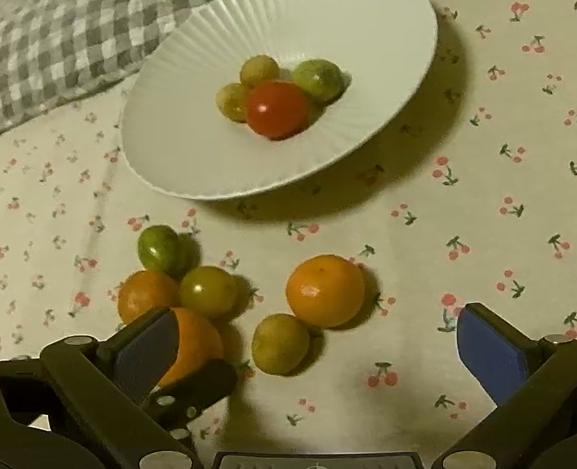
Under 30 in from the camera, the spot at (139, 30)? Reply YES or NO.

YES

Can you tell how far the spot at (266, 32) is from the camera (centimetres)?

36.7 cm

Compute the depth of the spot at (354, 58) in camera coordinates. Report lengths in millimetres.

322 mm

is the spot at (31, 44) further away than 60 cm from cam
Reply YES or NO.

NO

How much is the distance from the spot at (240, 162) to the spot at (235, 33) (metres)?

0.127 m

